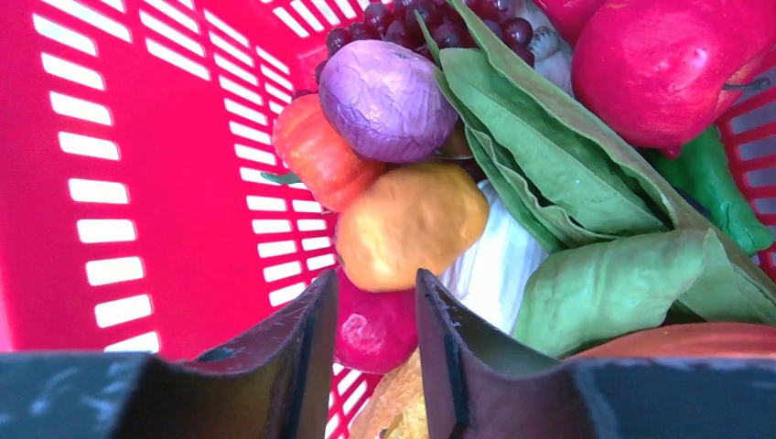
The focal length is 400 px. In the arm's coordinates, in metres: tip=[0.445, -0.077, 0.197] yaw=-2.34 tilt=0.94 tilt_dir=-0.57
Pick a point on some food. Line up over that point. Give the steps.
Food: pixel (413, 221)
Spot straight below the gripper: (401, 269)
Error right in the image ≈ 0.005 m
Error up in the image ≈ 0.023 m
Image right, in the arm's axes = (cos(yaw), sin(yaw)) = (cos(-2.34), sin(-2.34)) = (-0.696, -0.718)
Image up, in the arm's axes = (-sin(yaw), cos(yaw)) = (0.718, -0.696)
Move = error right · image right + error up · image up = 0.005 · (-0.696, -0.718) + 0.023 · (0.718, -0.696) = (0.013, -0.020) m
Target = tip + move = (0.445, -0.077) + (0.013, -0.020) = (0.458, -0.097) m
Length of the move = √(0.013² + (-0.020)²) = 0.024 m
Lined up before the move (within 0.02 m)? 0.024 ≥ 0.02, so no
